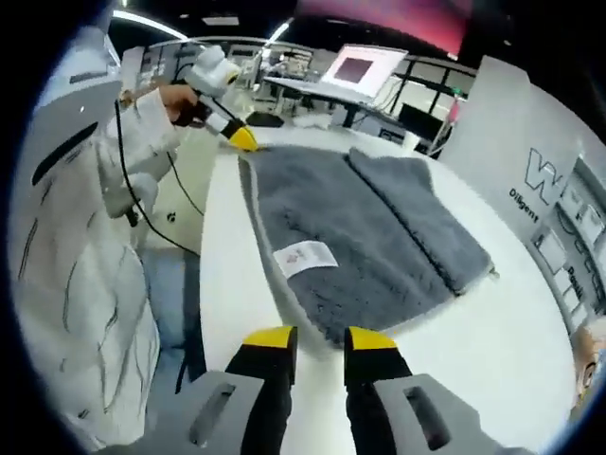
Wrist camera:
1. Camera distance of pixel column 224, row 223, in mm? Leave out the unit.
195
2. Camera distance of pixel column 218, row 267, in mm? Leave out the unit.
164
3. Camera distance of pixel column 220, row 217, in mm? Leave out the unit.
199
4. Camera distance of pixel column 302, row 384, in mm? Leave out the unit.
103
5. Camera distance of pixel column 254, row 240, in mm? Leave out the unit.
185
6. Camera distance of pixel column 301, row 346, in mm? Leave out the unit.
129
